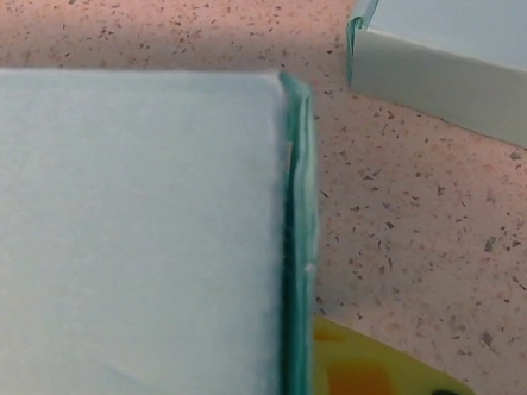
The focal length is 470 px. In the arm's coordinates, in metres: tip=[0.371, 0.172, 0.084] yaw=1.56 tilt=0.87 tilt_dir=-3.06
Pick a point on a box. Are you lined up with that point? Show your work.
Box: pixel (500, 23)
Going straight down, the gripper lands at: (279, 340)
Offset right in the picture ≈ 0.070 m
Offset up in the picture ≈ 0.096 m
Picture right, in the arm's axes = (cos(yaw), sin(yaw)) = (cos(1.56), sin(1.56)) = (0.011, 1.000)
Picture up, in the arm's axes = (-sin(yaw), cos(yaw)) = (-1.000, 0.011)
Move = offset right × picture right + offset up × picture up = 0.070 × (0.011, 1.000) + 0.096 × (-1.000, 0.011) = (-0.095, 0.071) m
New position = tip + move = (0.371, 0.172) + (-0.095, 0.071) = (0.276, 0.243) m
Distance to move = √((-0.095)² + 0.071²) = 0.119 m
Lined up (within 0.02 m)? 0.119 ≥ 0.02, so no
